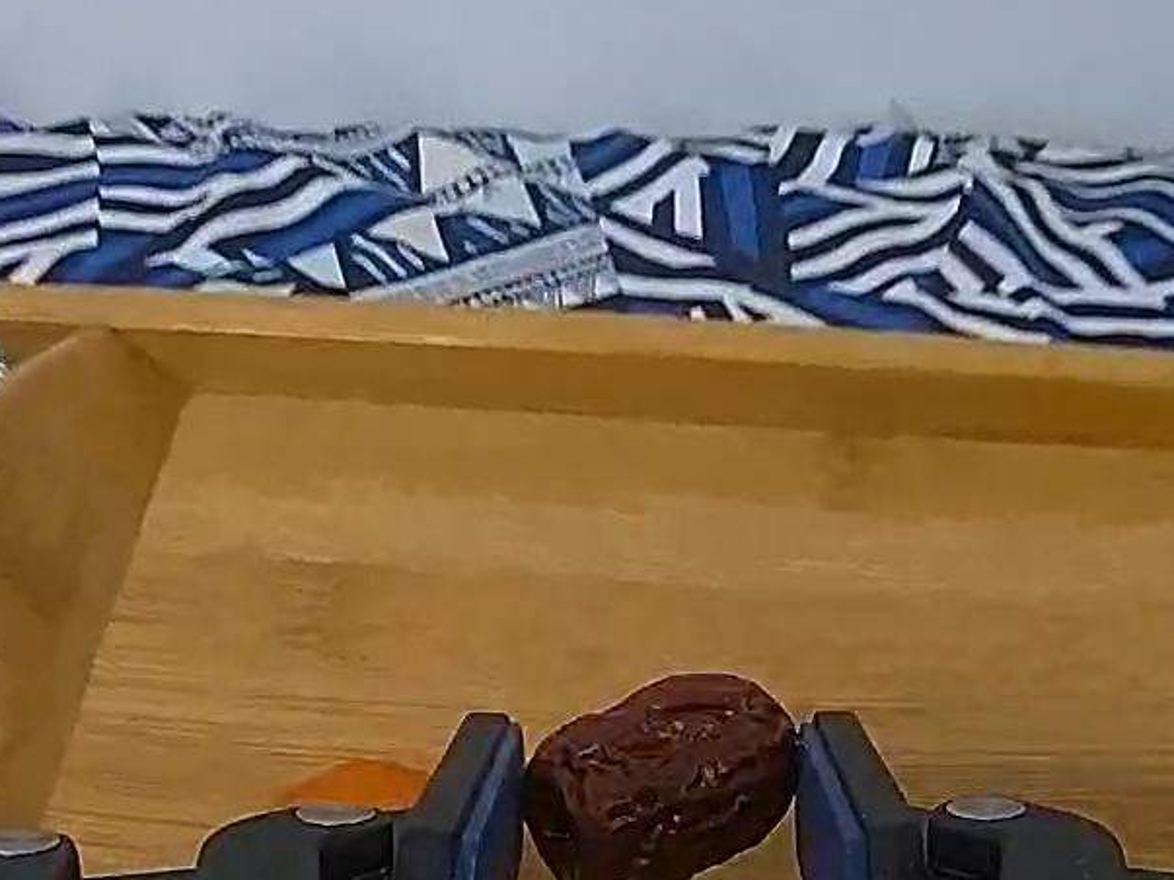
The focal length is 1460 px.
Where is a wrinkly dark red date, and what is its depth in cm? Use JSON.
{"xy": [670, 781], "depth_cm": 14.8}
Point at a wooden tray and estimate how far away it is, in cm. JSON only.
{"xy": [226, 544], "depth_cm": 24.1}
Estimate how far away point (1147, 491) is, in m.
0.268
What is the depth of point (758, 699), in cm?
15.7
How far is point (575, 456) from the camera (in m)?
0.263
